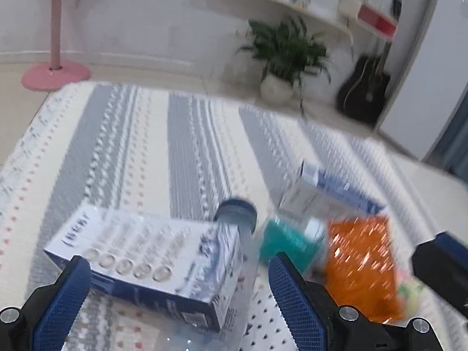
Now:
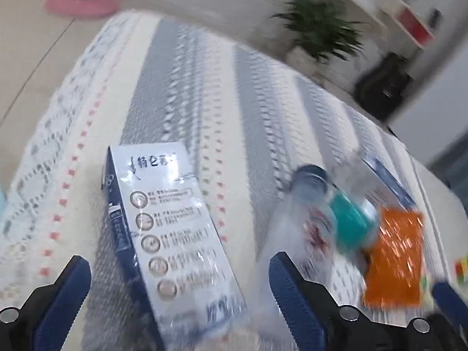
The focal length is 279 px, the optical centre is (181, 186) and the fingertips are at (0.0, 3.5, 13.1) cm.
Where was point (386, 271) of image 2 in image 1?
[349, 287]
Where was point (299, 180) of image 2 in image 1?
[221, 216]
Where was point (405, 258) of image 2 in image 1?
[371, 270]
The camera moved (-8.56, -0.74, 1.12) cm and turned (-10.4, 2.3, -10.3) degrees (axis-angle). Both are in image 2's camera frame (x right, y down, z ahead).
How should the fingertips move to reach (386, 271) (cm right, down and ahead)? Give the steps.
Same point in image 1: (349, 287)
Lens distortion: too large to triangulate
Depth by eye ≈ 22.6 cm
Right of the camera ≈ 21.9 cm
Down from the camera ≈ 9.0 cm
From the fingertips = (right, down, depth) - fingertips = (21.9, 9.0, 22.6) - (0.0, 3.5, 13.1) = (21.9, 5.5, 9.5) cm
Between the fingers? no
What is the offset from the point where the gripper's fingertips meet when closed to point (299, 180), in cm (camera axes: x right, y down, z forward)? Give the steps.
Same point in image 1: (221, 216)
Lens distortion: too large to triangulate
Depth by eye ≈ 24.9 cm
Right of the camera ≈ 11.3 cm
Down from the camera ≈ -0.6 cm
From the fingertips = (right, down, depth) - fingertips = (11.3, -0.6, 24.9) - (0.0, 3.5, 13.1) = (11.3, -4.1, 11.8) cm
Between the fingers? no
